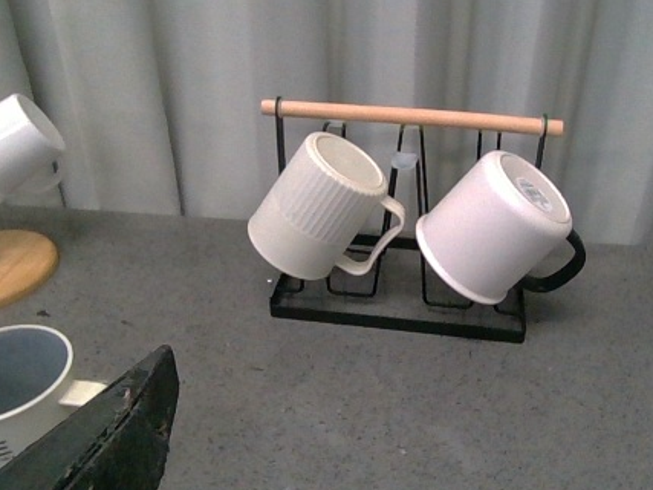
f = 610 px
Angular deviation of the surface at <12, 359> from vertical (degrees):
12°
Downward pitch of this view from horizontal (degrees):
32°
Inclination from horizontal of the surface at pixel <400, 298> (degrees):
0°
